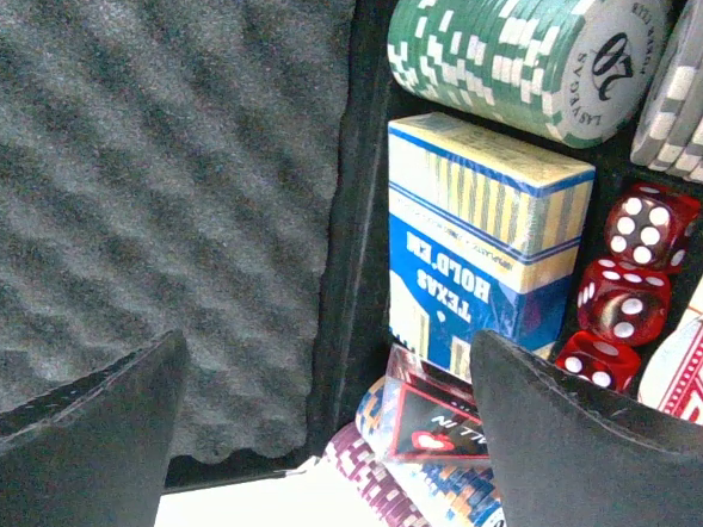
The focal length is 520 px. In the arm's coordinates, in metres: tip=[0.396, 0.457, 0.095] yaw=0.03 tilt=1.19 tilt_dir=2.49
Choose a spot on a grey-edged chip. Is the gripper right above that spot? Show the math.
Grey-edged chip: pixel (672, 73)
Spot straight below the gripper: (459, 318)
Gap right in the picture ~ 0.059 m
Gap up in the picture ~ 0.069 m
Picture right, in the arm's axes = (cos(yaw), sin(yaw)) = (cos(0.03), sin(0.03)) = (1.000, 0.030)
Picture up, in the arm's axes = (-sin(yaw), cos(yaw)) = (-0.030, 1.000)
Move = gap right * picture right + gap up * picture up = 0.059 * (1.000, 0.030) + 0.069 * (-0.030, 1.000) = (0.057, 0.071) m
Goal = tip + move = (0.396, 0.457) + (0.057, 0.071) = (0.453, 0.528) m
Length of the move = sqrt(0.057**2 + 0.071**2) = 0.091 m
Lined up (within 0.02 m)? 0.091 >= 0.02, so no
